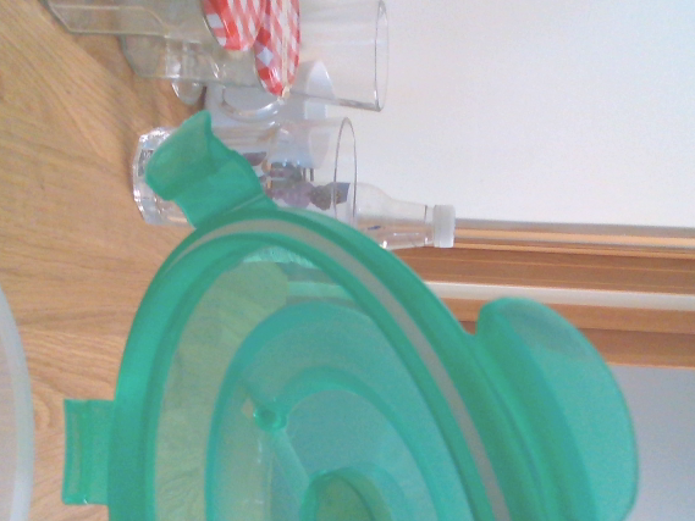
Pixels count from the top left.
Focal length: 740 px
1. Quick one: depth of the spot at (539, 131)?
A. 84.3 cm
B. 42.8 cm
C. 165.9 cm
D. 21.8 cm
A
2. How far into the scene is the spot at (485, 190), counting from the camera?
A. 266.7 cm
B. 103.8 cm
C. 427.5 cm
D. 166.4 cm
B
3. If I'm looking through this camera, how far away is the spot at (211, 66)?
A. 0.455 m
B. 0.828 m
A
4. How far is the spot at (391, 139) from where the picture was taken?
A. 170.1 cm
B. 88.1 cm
B
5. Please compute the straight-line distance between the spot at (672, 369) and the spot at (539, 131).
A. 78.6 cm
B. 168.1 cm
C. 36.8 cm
B
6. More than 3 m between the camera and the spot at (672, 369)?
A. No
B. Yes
A
